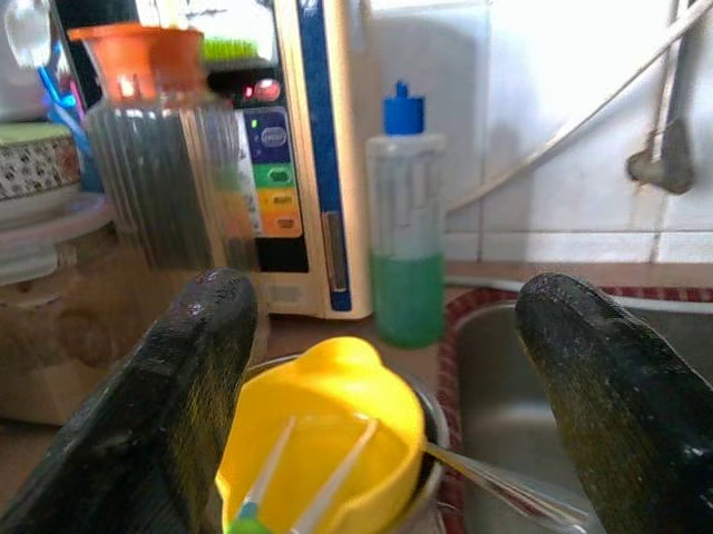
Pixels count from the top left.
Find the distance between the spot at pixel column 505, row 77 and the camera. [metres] Looks like 0.459 metres.
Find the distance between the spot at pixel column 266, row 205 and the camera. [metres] Looks like 0.358 metres.
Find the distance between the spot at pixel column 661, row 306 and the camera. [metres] Looks like 0.429 metres.
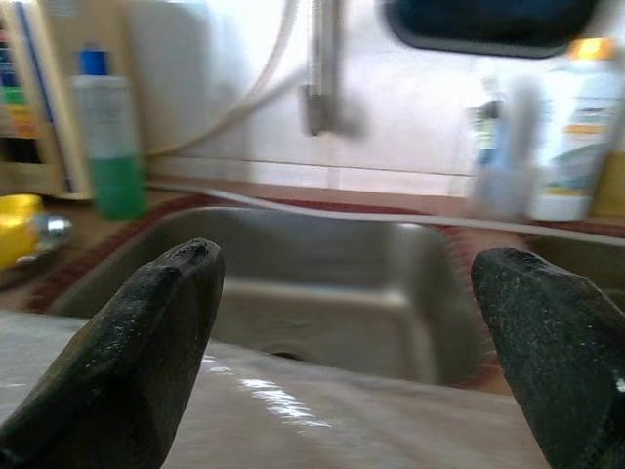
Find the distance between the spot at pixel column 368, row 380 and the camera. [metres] Looks like 0.248 metres.
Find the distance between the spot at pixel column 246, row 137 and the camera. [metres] Looks like 0.630 metres.
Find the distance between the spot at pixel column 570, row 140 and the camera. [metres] Looks like 0.496 metres.
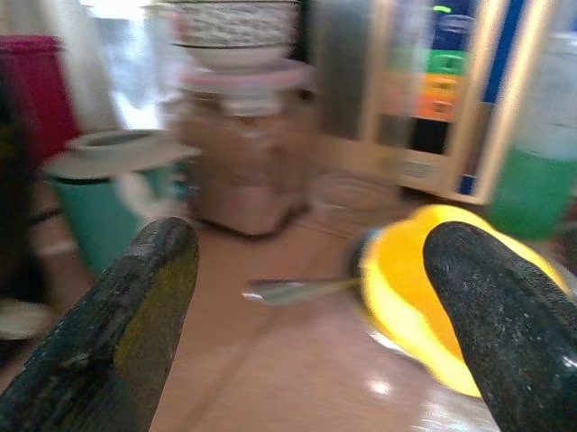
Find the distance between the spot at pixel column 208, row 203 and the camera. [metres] Looks like 0.330 metres.
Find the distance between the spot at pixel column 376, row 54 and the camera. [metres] Looks like 0.322 metres.
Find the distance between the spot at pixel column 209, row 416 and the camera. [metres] Looks like 0.198 metres.
